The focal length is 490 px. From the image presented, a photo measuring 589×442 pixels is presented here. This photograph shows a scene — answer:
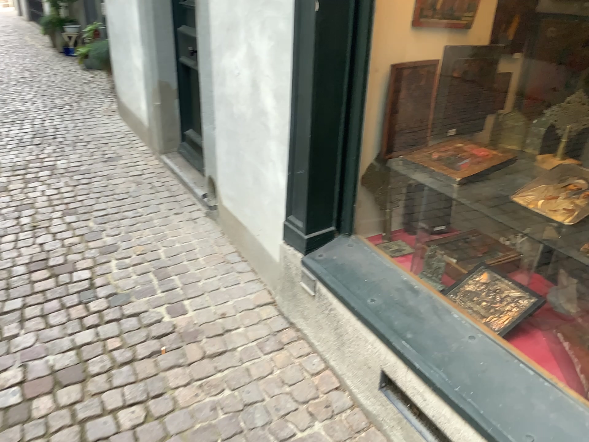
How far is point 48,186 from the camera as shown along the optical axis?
3.68 metres

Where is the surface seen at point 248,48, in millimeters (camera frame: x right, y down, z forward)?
(-192, -809, 2297)

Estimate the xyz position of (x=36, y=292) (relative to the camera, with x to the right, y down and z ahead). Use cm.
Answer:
(-127, 36, 247)

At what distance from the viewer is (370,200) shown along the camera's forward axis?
2117 mm

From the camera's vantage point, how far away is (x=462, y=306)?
1.69 meters

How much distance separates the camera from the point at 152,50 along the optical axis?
3.95 m

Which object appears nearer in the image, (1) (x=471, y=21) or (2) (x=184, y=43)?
(1) (x=471, y=21)

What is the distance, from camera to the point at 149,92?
4188 mm

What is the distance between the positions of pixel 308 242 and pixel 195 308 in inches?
26.5

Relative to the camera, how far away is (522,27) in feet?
6.98

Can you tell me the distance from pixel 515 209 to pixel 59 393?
1.76 m

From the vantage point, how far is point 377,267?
192 centimetres

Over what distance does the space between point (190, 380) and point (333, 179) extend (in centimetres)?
98

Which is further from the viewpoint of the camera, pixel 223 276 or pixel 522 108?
pixel 223 276

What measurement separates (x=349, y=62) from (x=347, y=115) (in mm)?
197

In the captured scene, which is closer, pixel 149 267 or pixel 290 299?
pixel 290 299

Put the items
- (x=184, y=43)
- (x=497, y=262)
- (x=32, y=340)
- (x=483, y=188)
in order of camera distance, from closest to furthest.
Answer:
(x=483, y=188)
(x=497, y=262)
(x=32, y=340)
(x=184, y=43)

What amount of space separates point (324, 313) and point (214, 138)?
5.20 ft

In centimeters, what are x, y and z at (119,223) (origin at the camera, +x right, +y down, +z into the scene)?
(-109, 1, 316)

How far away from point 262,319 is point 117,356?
0.64m

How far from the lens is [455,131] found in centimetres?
213

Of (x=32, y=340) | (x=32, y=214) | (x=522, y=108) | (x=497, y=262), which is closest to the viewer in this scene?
(x=497, y=262)

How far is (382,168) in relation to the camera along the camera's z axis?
2051 mm
